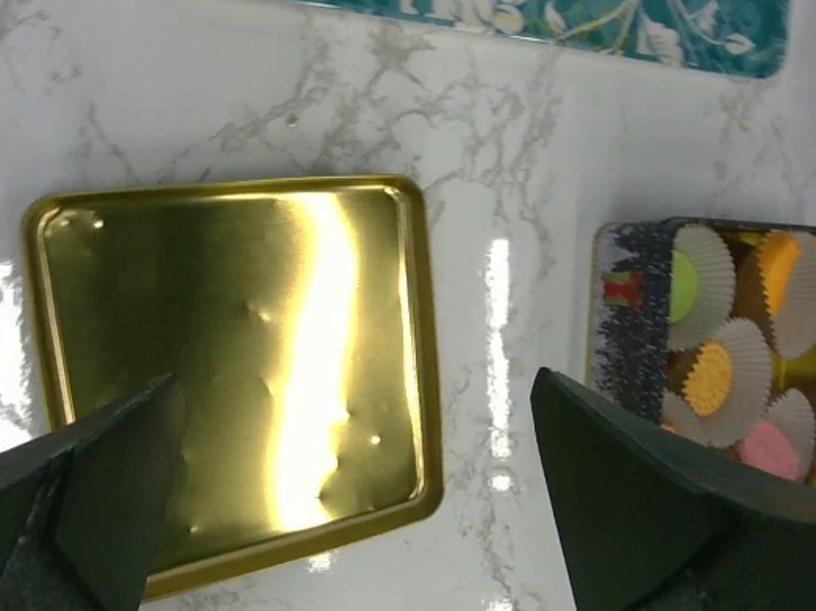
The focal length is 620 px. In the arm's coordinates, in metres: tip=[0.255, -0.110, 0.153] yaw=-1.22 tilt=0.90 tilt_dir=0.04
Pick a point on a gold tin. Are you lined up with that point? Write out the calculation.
Gold tin: pixel (282, 294)
Going straight down, the gripper lands at: (245, 342)
Gap right in the picture ≈ 0.016 m
Gap up in the picture ≈ 0.022 m
Picture right, in the arm's axes = (cos(yaw), sin(yaw)) = (cos(-1.22), sin(-1.22)) = (0.344, -0.939)
Picture up, in the arm's axes = (-sin(yaw), cos(yaw)) = (0.939, 0.344)
Move = gap right × picture right + gap up × picture up = 0.016 × (0.344, -0.939) + 0.022 × (0.939, 0.344) = (0.026, -0.007) m
New position = tip + move = (0.255, -0.110) + (0.026, -0.007) = (0.281, -0.117) m
Distance to move = √(0.026² + (-0.007)²) = 0.027 m
Lined up (within 0.02 m)? 0.027 ≥ 0.02, so no
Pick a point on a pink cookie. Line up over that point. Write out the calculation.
Pink cookie: pixel (765, 450)
Going straight down, the gripper lands at: (245, 342)
Gap right in the picture ≈ 0.327 m
Gap up in the picture ≈ -0.079 m
Picture right, in the arm's axes = (cos(yaw), sin(yaw)) = (cos(-1.22), sin(-1.22)) = (0.344, -0.939)
Picture up, in the arm's axes = (-sin(yaw), cos(yaw)) = (0.939, 0.344)
Move = gap right × picture right + gap up × picture up = 0.327 × (0.344, -0.939) + (-0.079) × (0.939, 0.344) = (0.038, -0.334) m
New position = tip + move = (0.255, -0.110) + (0.038, -0.334) = (0.293, -0.444) m
Distance to move = √(0.038² + (-0.334)²) = 0.336 m
Lined up before moving (within 0.02 m)? 0.336 ≥ 0.02, so no
